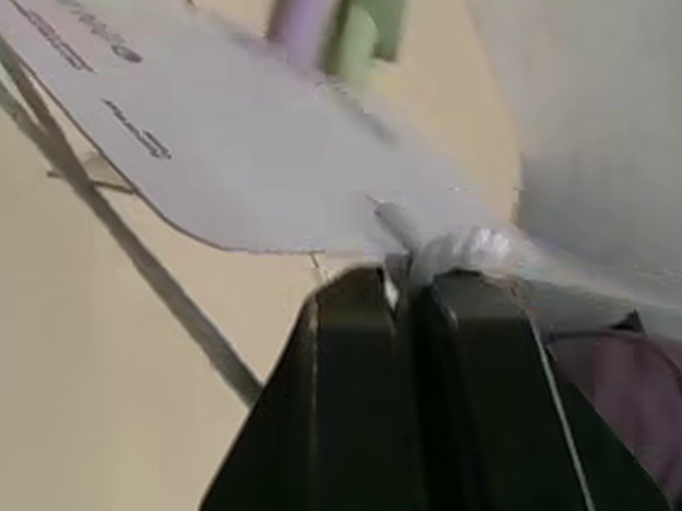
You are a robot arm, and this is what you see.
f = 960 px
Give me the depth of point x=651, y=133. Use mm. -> 733 millimeters.
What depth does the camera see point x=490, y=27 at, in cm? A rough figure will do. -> 70 centimeters.
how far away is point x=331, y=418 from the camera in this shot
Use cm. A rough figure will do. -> 7 centimeters.
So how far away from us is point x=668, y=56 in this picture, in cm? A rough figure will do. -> 68 centimeters.
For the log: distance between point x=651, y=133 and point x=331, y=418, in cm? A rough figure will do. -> 71 centimeters.
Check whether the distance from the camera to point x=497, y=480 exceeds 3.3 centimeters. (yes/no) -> Yes.
